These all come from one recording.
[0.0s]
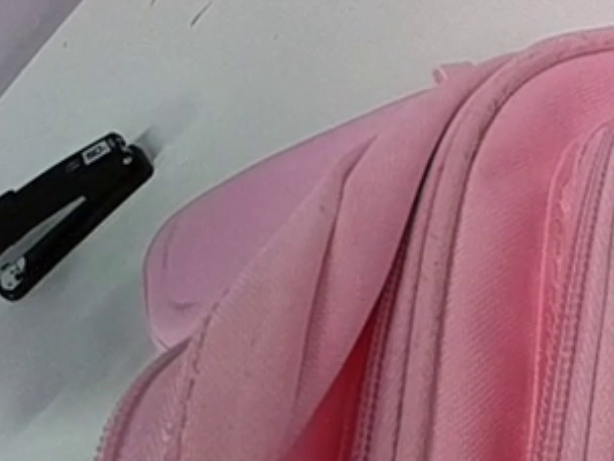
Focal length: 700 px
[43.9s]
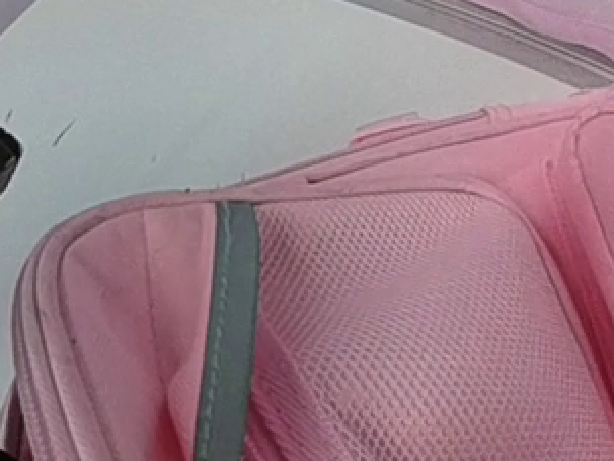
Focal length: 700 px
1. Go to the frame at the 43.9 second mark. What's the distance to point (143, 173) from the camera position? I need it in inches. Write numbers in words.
Seventeen inches.
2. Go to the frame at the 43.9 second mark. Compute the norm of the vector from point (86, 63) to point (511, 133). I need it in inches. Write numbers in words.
Fifteen inches.
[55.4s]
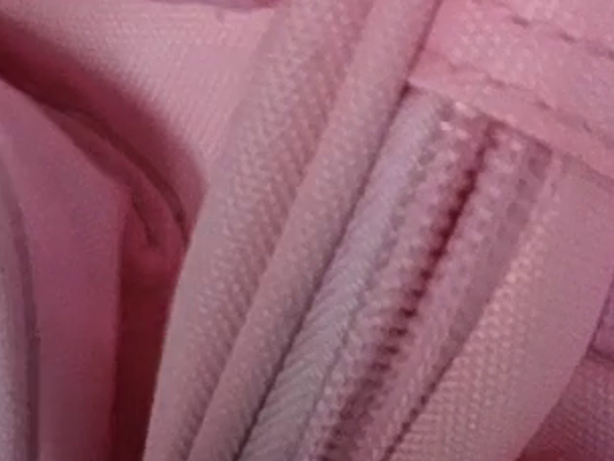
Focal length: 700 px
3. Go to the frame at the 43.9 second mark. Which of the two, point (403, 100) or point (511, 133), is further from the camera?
Point (403, 100).
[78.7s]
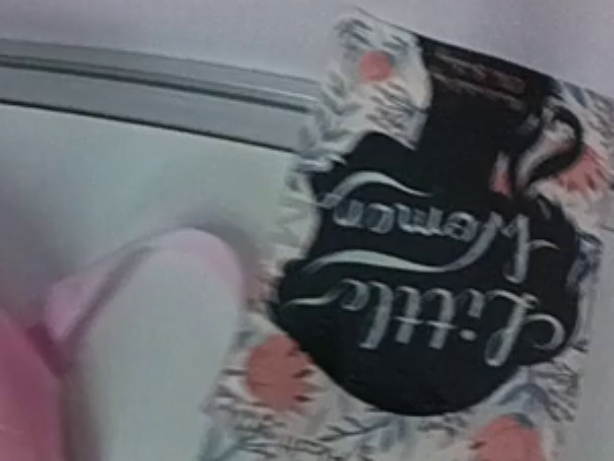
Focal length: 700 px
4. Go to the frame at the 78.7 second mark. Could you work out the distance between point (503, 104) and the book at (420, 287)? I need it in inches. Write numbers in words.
Four inches.
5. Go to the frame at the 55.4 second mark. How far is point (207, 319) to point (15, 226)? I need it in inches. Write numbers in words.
One inch.
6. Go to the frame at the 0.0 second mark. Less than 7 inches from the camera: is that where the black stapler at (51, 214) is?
No.
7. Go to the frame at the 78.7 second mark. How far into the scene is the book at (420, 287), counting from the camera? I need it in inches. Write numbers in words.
Ten inches.
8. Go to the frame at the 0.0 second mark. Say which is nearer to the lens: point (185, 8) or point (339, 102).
Point (339, 102).
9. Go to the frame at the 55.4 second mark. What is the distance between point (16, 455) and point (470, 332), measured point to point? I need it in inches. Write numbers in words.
Two inches.
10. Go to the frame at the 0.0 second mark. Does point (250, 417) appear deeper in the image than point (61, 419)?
No.
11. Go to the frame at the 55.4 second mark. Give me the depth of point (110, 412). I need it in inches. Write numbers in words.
Three inches.
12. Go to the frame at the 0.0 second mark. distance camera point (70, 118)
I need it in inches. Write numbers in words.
Twenty-two inches.
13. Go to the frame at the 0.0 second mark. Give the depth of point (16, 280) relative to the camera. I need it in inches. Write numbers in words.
Nineteen inches.
